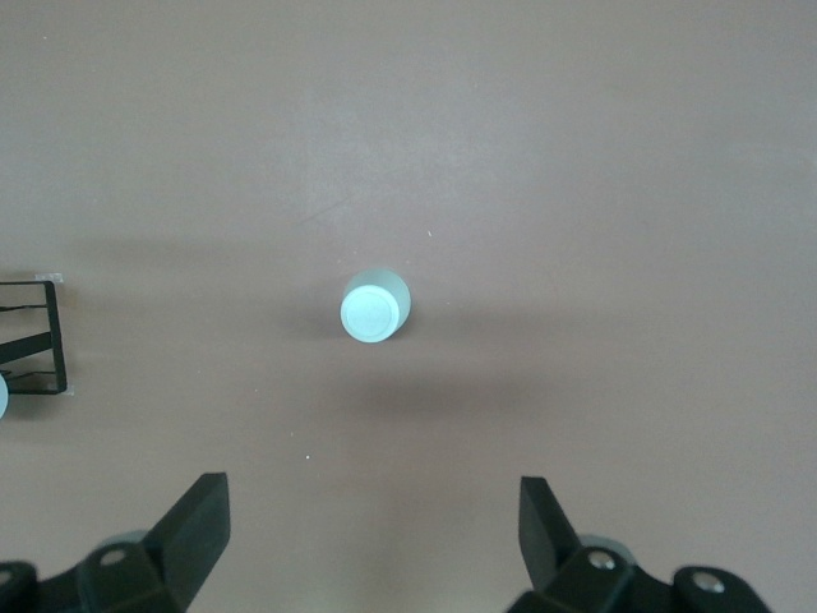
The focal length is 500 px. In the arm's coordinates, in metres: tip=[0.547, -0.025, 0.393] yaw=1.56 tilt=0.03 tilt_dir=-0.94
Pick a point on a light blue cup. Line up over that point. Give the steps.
Light blue cup: pixel (375, 305)
Where the gripper would land: (406, 317)
Gap right in the image ≈ -0.028 m
Gap up in the image ≈ 0.021 m
Image right, in the arm's axes = (cos(yaw), sin(yaw)) = (cos(1.56), sin(1.56)) = (0.011, 1.000)
Image up, in the arm's axes = (-sin(yaw), cos(yaw)) = (-1.000, 0.011)
Move = gap right × image right + gap up × image up = -0.028 × (0.011, 1.000) + 0.021 × (-1.000, 0.011) = (-0.021, -0.028) m
Goal = tip + move = (0.547, -0.025) + (-0.021, -0.028) = (0.526, -0.053) m
Length of the move = √((-0.021)² + (-0.028)²) = 0.035 m
Lined up already (within 0.02 m)? 0.035 ≥ 0.02, so no
